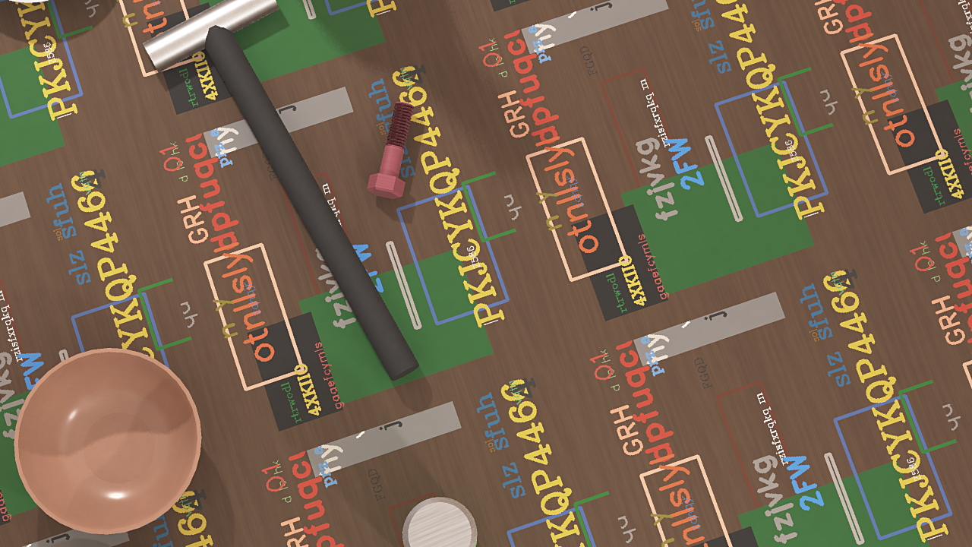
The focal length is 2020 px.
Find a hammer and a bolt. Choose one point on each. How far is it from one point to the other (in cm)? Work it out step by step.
Hammer: pixel (285, 163), depth ~ 159.8 cm
Bolt: pixel (392, 155), depth ~ 160.5 cm
Gap in the image plane ~ 8.5 cm
Depth gap = 160.5 - 159.8 = 0.7 cm
Distance = sqrt(gap in the image plane**2 + depth gap**2) = sqrt(8.5**2 + 0.7**2) = 8.5 cm
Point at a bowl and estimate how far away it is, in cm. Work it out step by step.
Location: (107, 441)
Edges: (41, 508), (174, 375)
Apparent span = sqrt((174 - 41)**2 + (508 - 375)**2) = 188 px
Real span ~ 14.0 cm
Distance = focal length * real span / apparent span = 2020 * 14.0 / 188 = 150.4 cm
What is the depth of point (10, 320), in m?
1.597
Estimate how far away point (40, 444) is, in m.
1.554
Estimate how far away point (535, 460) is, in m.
1.578
